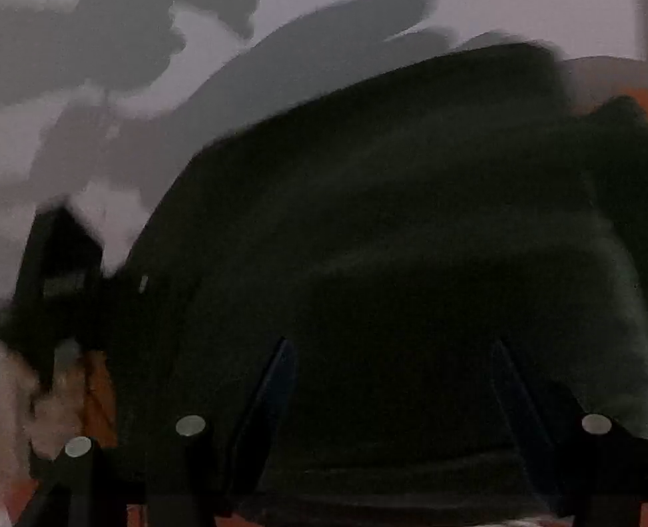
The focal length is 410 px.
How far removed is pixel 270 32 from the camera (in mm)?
382

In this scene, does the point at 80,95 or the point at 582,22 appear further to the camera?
the point at 80,95

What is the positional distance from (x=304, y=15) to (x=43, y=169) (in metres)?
0.507

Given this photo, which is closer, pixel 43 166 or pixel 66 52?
pixel 66 52

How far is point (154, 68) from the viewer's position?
42.0 cm

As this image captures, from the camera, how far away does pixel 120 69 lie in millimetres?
419

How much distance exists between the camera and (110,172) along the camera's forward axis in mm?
567

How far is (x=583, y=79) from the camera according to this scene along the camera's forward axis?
14.95 inches

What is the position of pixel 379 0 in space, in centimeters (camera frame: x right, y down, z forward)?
(4.6, -25.9, 34.4)

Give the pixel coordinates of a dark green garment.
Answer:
[428, 252]

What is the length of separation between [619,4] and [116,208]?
782 mm

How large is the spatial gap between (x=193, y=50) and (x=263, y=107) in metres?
0.113

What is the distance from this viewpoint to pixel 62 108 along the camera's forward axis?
463 millimetres

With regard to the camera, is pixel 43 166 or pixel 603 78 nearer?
pixel 603 78

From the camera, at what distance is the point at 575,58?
14.12 inches

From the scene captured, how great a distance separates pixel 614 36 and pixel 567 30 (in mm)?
64

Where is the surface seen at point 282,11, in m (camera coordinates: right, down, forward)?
(-0.052, -0.253, 0.361)

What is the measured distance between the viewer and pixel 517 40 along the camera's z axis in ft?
1.171
